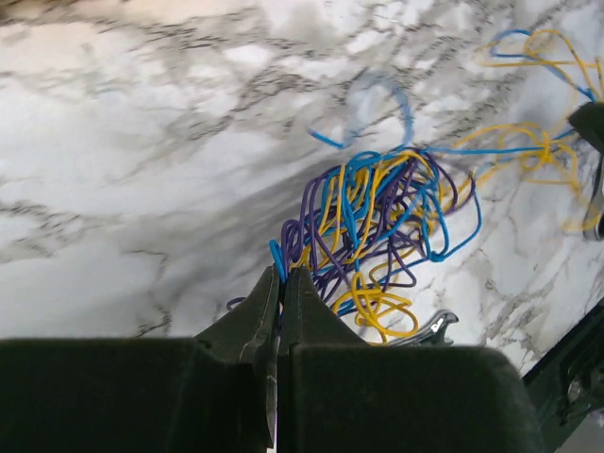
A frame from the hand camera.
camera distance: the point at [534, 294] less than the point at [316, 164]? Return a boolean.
false
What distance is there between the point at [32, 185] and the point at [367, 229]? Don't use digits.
fourteen centimetres
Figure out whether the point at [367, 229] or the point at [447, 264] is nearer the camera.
the point at [367, 229]
